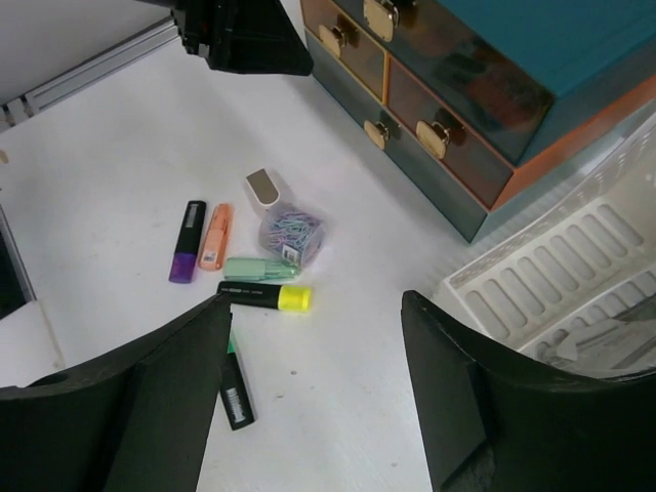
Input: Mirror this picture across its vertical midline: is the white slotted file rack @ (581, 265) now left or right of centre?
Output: left
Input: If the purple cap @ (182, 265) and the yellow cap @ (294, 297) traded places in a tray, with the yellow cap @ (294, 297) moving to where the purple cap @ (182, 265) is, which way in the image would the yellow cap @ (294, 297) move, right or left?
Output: left
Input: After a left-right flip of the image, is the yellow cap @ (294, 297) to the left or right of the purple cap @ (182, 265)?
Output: left
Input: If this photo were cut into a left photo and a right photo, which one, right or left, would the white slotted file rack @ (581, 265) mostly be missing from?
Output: left
